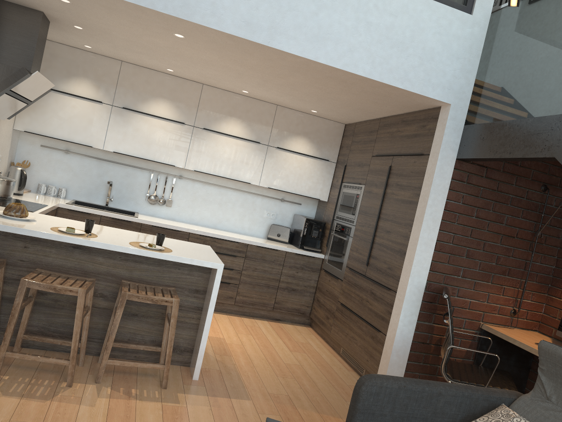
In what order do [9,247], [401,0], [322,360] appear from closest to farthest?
[9,247]
[401,0]
[322,360]

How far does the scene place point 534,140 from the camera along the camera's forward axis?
310 centimetres

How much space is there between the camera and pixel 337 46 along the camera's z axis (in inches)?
138

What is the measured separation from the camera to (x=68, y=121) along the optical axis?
4980mm

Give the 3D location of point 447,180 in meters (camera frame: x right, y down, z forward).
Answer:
(1.31, -0.24, 3.85)

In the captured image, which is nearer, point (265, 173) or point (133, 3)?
point (133, 3)

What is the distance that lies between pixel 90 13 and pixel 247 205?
9.45ft

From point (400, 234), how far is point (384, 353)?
0.98 m

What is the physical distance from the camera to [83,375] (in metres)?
3.14

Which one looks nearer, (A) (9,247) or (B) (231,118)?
(A) (9,247)

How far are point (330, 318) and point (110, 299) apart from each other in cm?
242

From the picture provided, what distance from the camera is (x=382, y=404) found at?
2378 millimetres

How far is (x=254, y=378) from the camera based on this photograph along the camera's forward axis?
372 cm

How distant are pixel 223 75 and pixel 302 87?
80 cm

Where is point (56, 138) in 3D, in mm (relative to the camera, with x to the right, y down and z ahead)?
(-2282, -735, 4954)

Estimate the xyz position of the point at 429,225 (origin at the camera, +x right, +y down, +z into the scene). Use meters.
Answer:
(1.17, 0.11, 3.84)

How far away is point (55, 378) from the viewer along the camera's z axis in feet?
9.89

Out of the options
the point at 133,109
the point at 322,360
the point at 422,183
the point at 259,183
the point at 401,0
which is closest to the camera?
the point at 401,0

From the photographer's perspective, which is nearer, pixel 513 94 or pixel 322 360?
pixel 513 94

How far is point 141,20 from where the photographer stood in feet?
11.3

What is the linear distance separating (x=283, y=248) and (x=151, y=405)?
2.72 metres

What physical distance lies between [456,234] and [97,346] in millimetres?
2869

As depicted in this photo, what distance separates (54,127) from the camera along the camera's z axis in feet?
16.2
